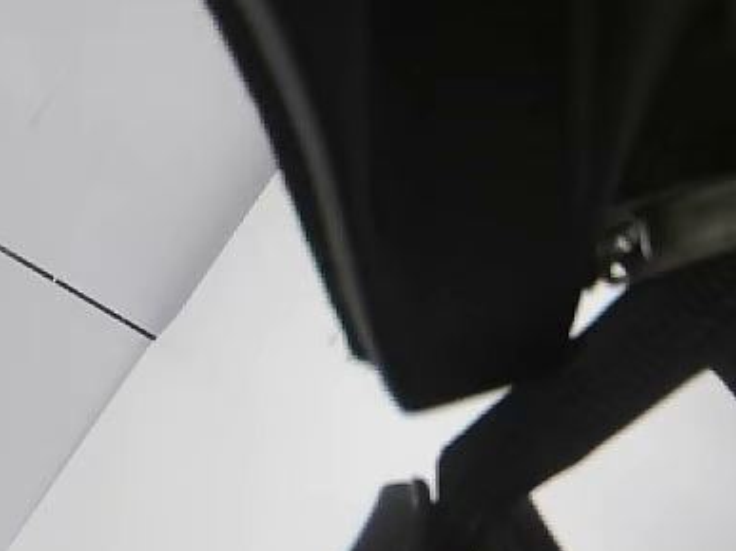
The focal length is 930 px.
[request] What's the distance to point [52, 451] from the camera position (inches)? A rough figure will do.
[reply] about 32 in
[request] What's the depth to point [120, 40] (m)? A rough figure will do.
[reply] about 0.74 m
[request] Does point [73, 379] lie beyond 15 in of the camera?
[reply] yes
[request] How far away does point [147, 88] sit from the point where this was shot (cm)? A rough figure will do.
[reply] about 75 cm
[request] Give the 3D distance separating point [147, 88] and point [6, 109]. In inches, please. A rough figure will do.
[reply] about 4 in
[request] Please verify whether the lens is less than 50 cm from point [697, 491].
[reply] yes
